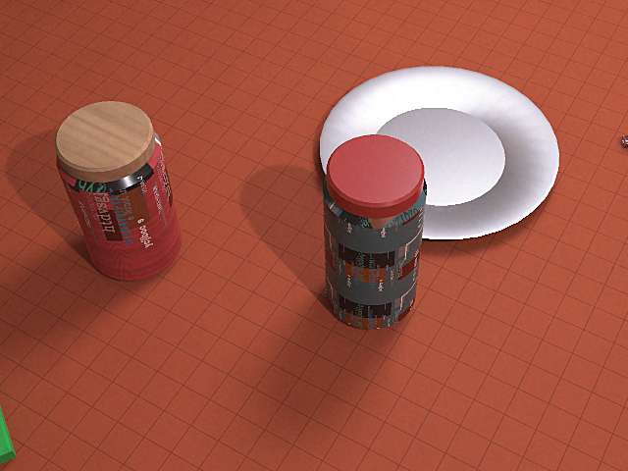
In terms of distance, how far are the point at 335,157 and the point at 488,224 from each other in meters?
0.189

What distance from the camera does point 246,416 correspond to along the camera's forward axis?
0.642 m

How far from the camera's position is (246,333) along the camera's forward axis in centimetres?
68.5

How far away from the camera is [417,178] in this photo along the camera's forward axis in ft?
1.904

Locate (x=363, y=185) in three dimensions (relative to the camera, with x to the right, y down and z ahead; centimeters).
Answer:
(3.2, -3.2, 57.8)

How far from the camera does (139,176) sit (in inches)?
24.92

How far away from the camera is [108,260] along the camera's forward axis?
694 mm

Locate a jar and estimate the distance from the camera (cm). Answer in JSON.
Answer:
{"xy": [373, 230], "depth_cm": 58.3}

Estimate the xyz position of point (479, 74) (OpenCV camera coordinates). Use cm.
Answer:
(15.3, -15.0, 83.5)

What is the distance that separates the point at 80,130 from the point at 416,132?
30.7 cm

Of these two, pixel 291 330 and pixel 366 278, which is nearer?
pixel 366 278

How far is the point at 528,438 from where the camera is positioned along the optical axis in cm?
62.6

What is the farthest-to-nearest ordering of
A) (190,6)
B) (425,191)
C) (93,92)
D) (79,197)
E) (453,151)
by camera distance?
(190,6), (93,92), (453,151), (79,197), (425,191)

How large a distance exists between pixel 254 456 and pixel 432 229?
0.764ft

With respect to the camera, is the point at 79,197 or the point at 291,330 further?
the point at 291,330

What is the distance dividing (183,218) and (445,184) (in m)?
0.225

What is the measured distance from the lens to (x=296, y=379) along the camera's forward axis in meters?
0.660

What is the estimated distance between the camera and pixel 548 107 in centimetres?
82.6
